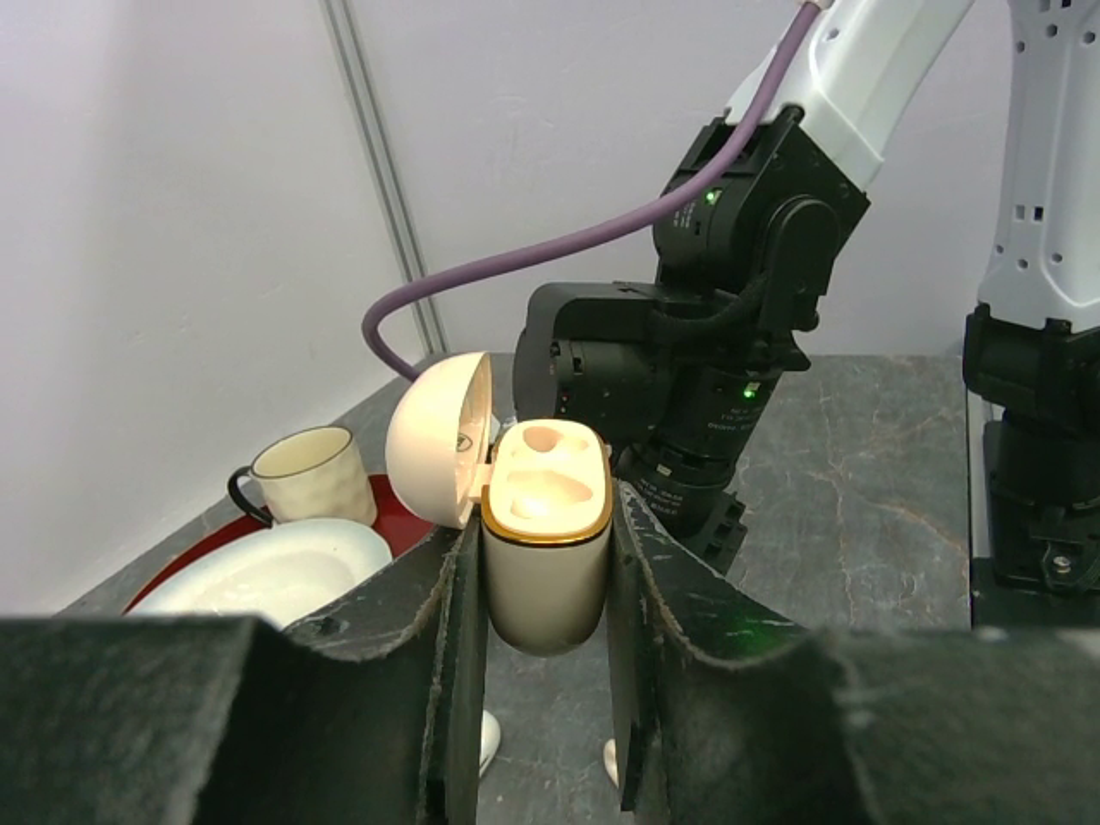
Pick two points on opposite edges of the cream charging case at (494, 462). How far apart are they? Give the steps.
True size ≈ 5.1 cm
Edges: (427, 370), (601, 607)
Apparent size = √((601 - 427)² + (607 - 370)²) = 294 px
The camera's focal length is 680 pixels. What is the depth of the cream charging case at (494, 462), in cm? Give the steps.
Depth = focal length · true size / apparent size = 680 · 5.1 / 294 = 11.8 cm
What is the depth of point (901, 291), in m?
0.732
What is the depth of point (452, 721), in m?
0.078
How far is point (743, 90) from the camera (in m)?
0.301
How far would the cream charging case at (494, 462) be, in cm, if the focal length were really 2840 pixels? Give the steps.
Depth = focal length · true size / apparent size = 2840 · 5.1 / 294 = 49.3 cm
